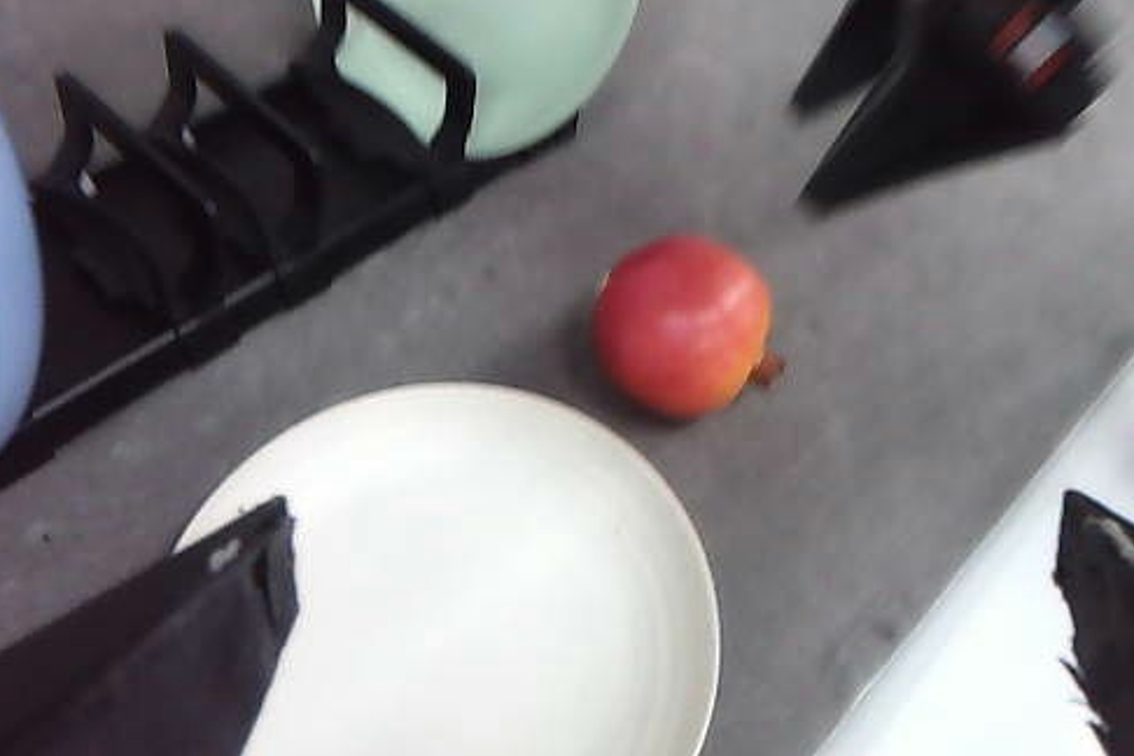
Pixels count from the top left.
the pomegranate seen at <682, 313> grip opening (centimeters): 8.2
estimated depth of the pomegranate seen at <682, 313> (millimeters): 455
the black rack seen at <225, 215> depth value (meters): 0.437
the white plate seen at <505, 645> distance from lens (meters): 0.411
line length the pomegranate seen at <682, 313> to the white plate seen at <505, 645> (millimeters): 151
